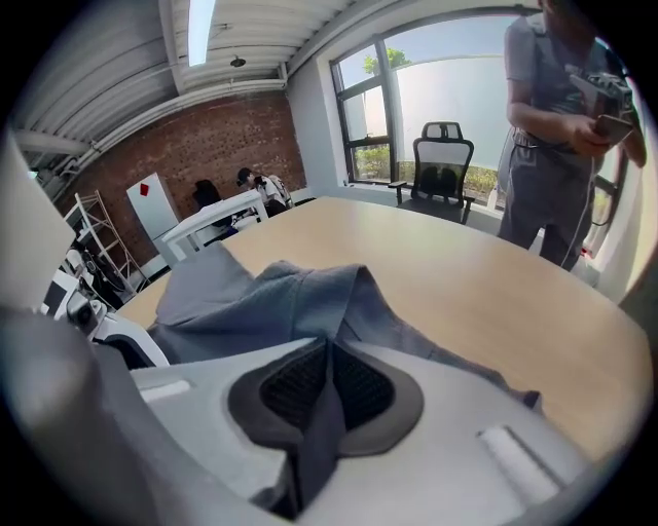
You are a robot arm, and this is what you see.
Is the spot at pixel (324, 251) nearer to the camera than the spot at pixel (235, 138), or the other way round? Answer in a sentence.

Out of the spot at pixel (235, 138) and the spot at pixel (324, 251), closest to the camera is the spot at pixel (324, 251).

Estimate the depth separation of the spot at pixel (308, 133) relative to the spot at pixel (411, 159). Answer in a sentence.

The spot at pixel (308, 133) sits deeper in the scene than the spot at pixel (411, 159), by 0.68 m.

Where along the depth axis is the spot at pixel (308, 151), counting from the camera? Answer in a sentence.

The spot at pixel (308, 151) appears at a camera distance of 2.61 m.

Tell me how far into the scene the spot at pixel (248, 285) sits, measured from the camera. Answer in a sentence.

From the lens, the spot at pixel (248, 285) is about 0.20 m away.

